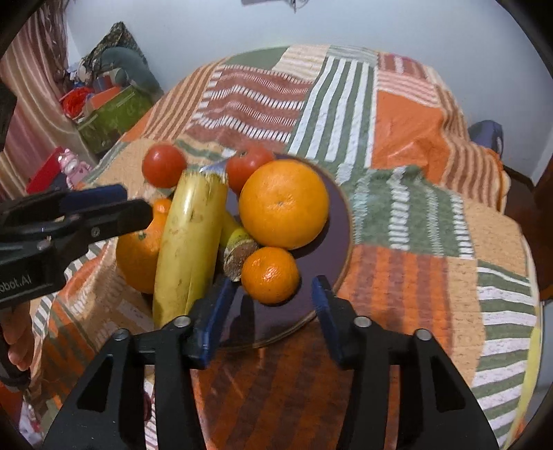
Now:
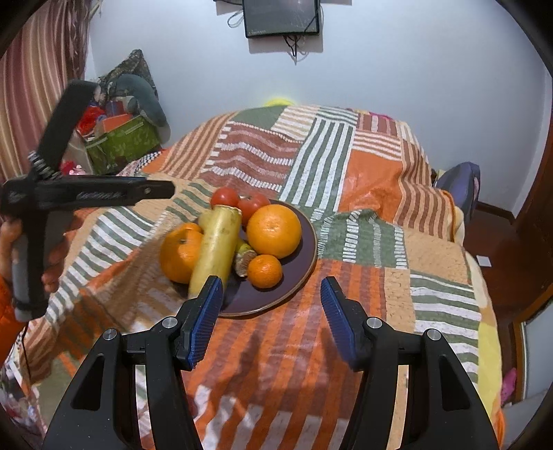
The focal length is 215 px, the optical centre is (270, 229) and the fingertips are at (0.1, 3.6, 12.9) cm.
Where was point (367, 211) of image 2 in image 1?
[413, 168]
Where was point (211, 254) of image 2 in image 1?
[174, 261]
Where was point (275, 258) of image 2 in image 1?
[286, 253]
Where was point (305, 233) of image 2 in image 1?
[333, 202]
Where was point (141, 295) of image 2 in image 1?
[110, 311]
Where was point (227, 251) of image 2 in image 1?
[203, 249]
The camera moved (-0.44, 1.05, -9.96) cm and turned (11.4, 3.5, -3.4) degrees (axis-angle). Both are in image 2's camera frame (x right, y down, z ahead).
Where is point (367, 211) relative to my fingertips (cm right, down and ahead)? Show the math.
Match in image 1: (413, 168)
Lens distortion: too large to triangulate
Estimated depth: about 30.3 cm
Right of the camera: about 14.9 cm
Down from the camera: about -2.8 cm
From the fingertips = (right, down, depth) - fingertips = (14.9, -2.8, 30.3) - (0.1, 3.6, 12.9) = (14.8, -6.4, 17.4) cm
Would closing now pinch that exact spot? no
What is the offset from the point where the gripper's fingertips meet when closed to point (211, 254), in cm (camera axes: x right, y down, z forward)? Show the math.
Match in image 1: (174, 261)
Lens distortion: small
Without the rotation = (174, 261) rotated by (-11.4, -3.5, 3.4) degrees = (149, 302)
Parallax in x = 149 - 211 = -62 px
Pixels from centre = 149 - 270 = -121 px
Depth = (focal length * move right - pixels from centre * move ahead) / parallax = (215 * (-0.44) - (-121) * (-9.96)) / (-62) = (-94.6 - 1205.16) / (-62) = -1299.76 / (-62) = 21.0 cm
Right of the camera: about -6.0 cm
Down from the camera: about 2.5 cm
From the fingertips = (right, down, depth) - fingertips = (-6.0, 2.5, 21.0) - (0.1, 3.6, 12.9) = (-6.1, -1.1, 8.1) cm
Would closing now pinch that exact spot? no
